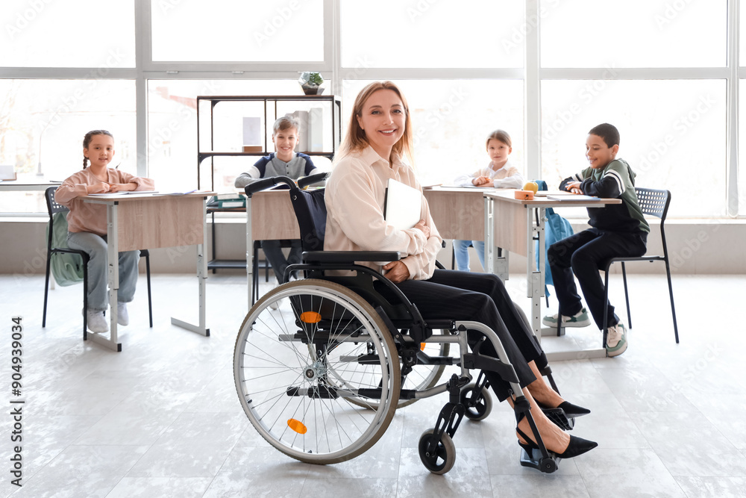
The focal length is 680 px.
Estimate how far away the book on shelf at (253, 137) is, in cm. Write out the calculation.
Edges: (252, 116), (252, 152)
True span ≈ 26.5 cm
Span in pixels = 152 - 116 = 36 px
Distance from the camera = focal length * true span / span in pixels = 680 * 26.5 / 36 = 500.6 cm
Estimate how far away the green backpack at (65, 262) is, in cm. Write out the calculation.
Edges: (53, 213), (71, 285)
True span ≈ 36.7 cm
Span in pixels = sqrt((71 - 53)^2 + (285 - 213)^2) = 74 px
Distance from the camera = focal length * true span / span in pixels = 680 * 36.7 / 74 = 337.2 cm
